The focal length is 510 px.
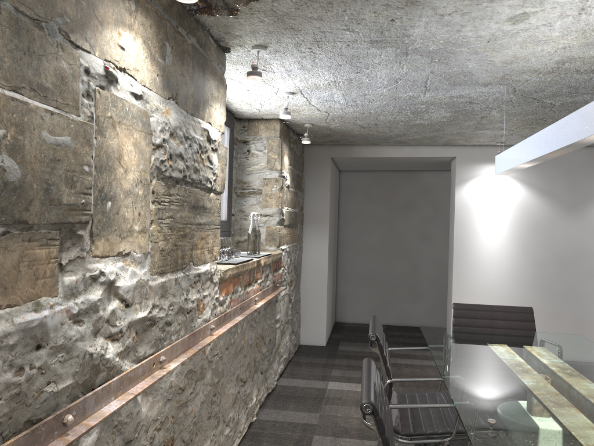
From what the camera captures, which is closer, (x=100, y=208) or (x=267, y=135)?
(x=100, y=208)

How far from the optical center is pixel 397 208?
672 centimetres

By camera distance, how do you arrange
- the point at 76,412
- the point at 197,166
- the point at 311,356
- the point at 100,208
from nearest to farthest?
the point at 76,412 → the point at 100,208 → the point at 197,166 → the point at 311,356

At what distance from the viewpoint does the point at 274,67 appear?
2.79m

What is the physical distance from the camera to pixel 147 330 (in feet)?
5.75

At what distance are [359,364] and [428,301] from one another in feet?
7.16

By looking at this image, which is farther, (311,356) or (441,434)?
(311,356)

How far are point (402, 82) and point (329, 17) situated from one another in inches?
41.2

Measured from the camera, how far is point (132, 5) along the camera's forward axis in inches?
62.2

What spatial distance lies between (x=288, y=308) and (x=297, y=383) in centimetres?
70

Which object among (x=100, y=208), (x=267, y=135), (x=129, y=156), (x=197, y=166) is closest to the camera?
(x=100, y=208)

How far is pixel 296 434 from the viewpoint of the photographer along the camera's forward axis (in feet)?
10.4

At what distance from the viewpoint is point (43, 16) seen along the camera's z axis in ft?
3.82

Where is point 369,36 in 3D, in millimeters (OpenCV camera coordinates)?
(323, -833, 2297)

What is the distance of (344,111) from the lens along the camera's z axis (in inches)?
151

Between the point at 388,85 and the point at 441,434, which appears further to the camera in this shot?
the point at 388,85

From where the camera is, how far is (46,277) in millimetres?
1199

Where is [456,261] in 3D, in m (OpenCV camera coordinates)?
(1.64, 0.39, 5.29)

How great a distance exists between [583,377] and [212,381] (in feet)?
5.36

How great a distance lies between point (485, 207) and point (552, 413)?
3805 mm

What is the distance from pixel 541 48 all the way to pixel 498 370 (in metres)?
1.47

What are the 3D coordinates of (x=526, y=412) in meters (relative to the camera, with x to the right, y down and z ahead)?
(0.75, 0.62, 1.69)

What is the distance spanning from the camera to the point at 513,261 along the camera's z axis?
5211 mm
